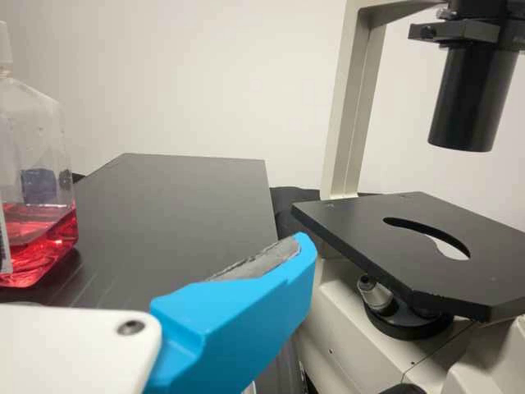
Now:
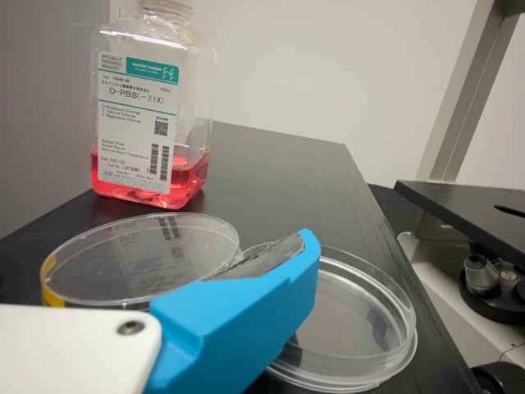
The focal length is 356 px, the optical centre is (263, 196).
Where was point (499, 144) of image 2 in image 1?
[418, 136]
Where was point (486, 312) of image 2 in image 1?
[388, 330]
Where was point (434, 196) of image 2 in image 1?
[327, 218]
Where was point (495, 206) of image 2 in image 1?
[384, 220]
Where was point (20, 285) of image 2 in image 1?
out of view
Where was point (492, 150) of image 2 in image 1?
[412, 142]
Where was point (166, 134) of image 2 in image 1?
out of view
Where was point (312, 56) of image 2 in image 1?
[229, 71]
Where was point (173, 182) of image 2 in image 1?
[17, 258]
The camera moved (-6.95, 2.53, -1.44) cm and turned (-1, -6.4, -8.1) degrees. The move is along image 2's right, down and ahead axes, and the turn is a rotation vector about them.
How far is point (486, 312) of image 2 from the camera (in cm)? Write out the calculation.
Same point in image 1: (388, 330)
Lens distortion: small
Without the rotation = (388, 330) rotated by (1, 6.4, 8.1) degrees = (413, 348)
Parallax in x = 413 − 486 = -73 px
Pixels from centre = 413 − 263 = 150 px
Depth = (focal length × move right − pixels from centre × move ahead) ÷ parallax = (356 × (-6.95) − 150 × (-1.44)) ÷ (-73) = (-2474.2 − (-216)) ÷ (-73) = -2258.2 ÷ (-73) = 30.9 cm
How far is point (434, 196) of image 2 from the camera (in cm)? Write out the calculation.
Same point in image 1: (327, 218)
Lens distortion: small
Without the rotation = (327, 218) rotated by (1, 6.4, 8.1) degrees = (365, 224)
Parallax in x = 365 − 434 = -69 px
Pixels from centre = 365 − 263 = 102 px
Depth = (focal length × move right − pixels from centre × move ahead) ÷ parallax = (356 × (-6.95) − 102 × (-1.44)) ÷ (-69) = (-2474.2 − (-146.88)) ÷ (-69) = -2327.32 ÷ (-69) = 33.7 cm
